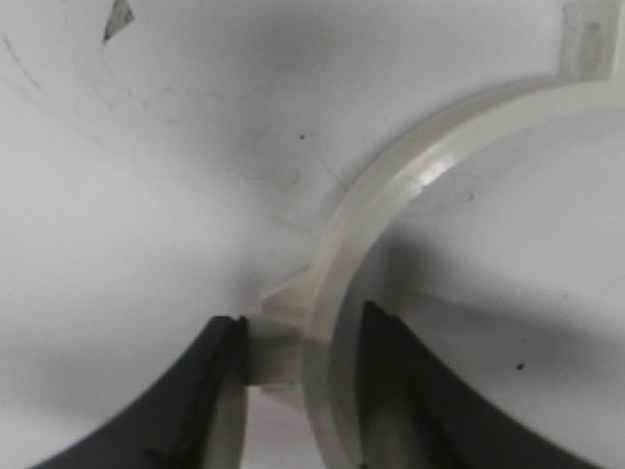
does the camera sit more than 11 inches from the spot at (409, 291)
No
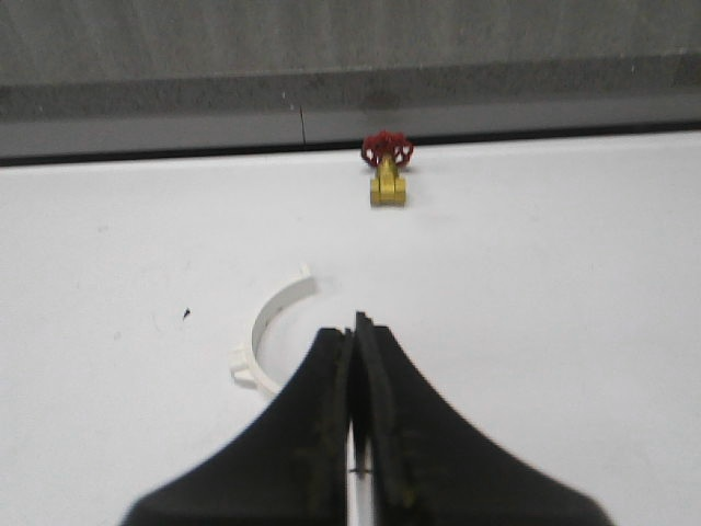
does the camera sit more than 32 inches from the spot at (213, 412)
No
